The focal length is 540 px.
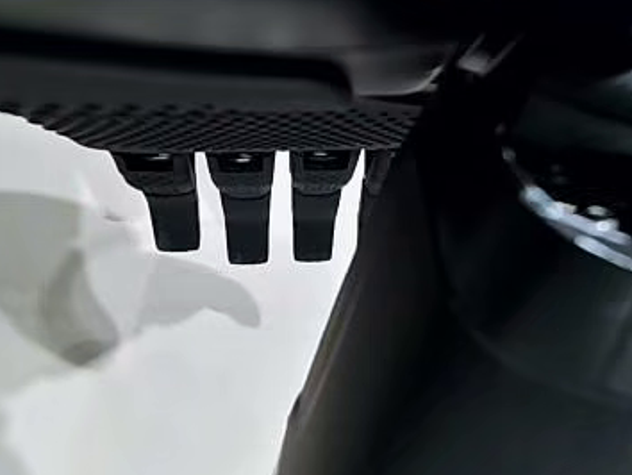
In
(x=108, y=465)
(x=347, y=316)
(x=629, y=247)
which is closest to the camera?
(x=629, y=247)

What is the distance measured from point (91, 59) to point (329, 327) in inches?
2.01

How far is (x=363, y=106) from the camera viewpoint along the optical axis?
3.04 inches

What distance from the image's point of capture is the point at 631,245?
0.057m

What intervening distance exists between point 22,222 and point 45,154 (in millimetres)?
28

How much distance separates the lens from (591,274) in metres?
0.055

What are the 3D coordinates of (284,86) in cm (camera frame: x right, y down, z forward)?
(-0.4, -1.9, 6.7)

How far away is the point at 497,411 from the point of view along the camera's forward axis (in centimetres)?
6.2

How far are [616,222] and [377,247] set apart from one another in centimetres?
2.9

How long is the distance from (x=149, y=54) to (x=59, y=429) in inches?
7.78

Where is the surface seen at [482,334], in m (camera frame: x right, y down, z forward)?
(0.018, 0.011, 0.060)

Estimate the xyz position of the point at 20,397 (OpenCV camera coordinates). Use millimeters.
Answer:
(-113, 61, 207)

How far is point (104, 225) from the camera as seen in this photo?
0.223 meters

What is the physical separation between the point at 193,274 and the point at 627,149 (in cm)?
20.4

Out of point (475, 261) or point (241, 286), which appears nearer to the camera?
point (475, 261)

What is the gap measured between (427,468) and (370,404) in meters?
0.010

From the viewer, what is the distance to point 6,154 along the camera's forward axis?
20.4cm

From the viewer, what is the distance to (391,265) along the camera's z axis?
0.233 feet

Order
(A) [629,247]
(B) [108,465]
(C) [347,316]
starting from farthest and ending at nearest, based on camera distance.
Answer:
(B) [108,465]
(C) [347,316]
(A) [629,247]

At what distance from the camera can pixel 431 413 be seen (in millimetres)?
67

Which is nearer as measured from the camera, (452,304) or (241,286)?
(452,304)

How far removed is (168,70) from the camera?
0.206 ft
